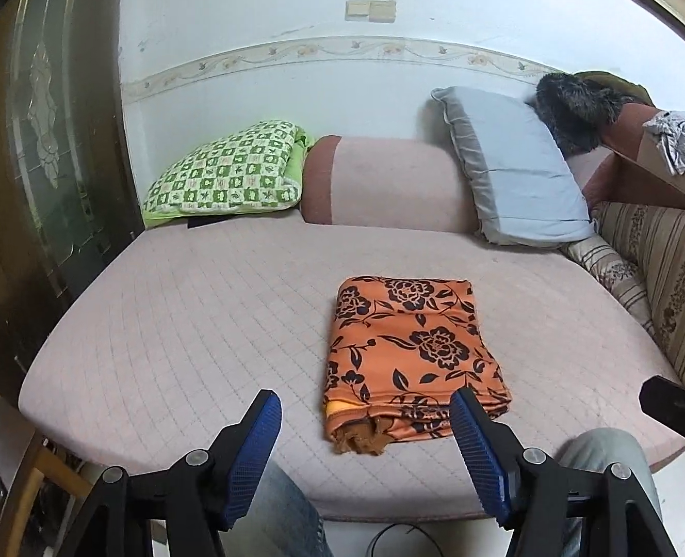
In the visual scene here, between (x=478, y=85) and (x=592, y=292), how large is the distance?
76.7 centimetres

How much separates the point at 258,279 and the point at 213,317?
0.448 ft

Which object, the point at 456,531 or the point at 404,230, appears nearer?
the point at 456,531

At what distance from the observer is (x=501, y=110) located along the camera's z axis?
0.788 metres

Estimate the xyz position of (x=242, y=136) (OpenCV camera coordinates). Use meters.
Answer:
(-0.319, -0.455, 0.900)

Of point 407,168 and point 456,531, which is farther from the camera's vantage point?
point 407,168

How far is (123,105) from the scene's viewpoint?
941 millimetres

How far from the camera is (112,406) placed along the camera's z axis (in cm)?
35.9

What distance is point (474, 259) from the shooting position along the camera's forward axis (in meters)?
0.721

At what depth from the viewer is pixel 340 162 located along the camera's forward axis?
866 millimetres

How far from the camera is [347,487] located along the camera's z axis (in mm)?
303

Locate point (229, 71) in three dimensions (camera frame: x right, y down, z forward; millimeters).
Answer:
(-426, -774, 938)

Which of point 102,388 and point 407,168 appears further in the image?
point 407,168

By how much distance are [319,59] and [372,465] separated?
1.140m

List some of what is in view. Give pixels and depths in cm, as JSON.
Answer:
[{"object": "green checked pillow", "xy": [231, 175], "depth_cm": 81.3}, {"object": "pink quilted bed", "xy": [195, 330], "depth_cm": 49.5}, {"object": "pink bolster", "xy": [386, 180], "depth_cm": 84.3}, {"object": "grey-blue pillow", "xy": [515, 170], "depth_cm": 70.8}]

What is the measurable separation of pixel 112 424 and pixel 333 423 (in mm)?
335

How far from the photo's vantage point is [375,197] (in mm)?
854

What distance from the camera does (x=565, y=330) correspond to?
0.481m
